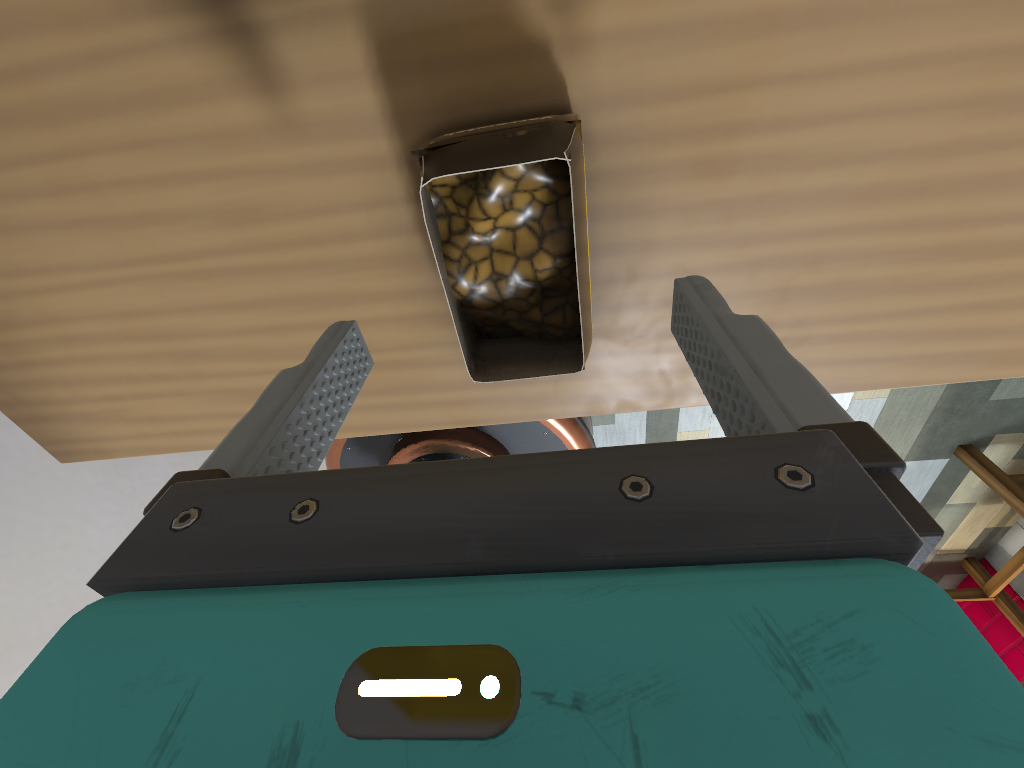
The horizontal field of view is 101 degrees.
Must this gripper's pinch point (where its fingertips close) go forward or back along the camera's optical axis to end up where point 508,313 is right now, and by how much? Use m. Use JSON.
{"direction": "forward", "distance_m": 0.081}

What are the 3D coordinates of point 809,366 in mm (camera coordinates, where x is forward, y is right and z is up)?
(259, 184, 11)

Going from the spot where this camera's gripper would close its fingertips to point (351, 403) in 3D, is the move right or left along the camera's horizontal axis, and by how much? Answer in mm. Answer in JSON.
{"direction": "left", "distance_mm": 54}

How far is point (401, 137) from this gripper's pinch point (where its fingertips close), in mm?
113

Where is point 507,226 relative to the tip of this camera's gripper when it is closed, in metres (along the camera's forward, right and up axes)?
(0.049, -0.002, 0.053)

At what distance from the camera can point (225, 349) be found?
0.270 meters

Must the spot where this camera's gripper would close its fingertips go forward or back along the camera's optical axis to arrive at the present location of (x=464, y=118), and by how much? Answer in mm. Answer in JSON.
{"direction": "forward", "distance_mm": 37}

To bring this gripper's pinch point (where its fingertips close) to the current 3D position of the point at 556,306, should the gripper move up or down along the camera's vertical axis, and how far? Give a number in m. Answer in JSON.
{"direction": "up", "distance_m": 0.021}

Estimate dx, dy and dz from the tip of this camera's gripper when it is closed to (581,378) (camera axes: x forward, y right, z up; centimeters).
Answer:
(12.1, 4.5, -1.8)

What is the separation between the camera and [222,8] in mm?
169

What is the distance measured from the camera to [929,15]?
0.161 m

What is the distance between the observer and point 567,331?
236 millimetres

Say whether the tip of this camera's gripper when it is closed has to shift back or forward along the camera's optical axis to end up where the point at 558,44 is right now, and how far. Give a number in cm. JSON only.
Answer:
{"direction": "forward", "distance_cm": 2.0}

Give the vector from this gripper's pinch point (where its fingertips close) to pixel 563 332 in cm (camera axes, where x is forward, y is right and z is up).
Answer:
(8.4, 2.9, 0.7)

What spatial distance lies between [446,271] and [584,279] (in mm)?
67

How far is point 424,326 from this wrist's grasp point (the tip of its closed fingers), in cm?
11.6

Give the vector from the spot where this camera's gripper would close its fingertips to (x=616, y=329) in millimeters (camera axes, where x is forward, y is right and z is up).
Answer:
(98, 62, 11)

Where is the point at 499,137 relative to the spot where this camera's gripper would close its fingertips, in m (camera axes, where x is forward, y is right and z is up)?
(0.013, -0.005, 0.075)

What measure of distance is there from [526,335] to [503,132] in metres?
0.111

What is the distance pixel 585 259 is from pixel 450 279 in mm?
66
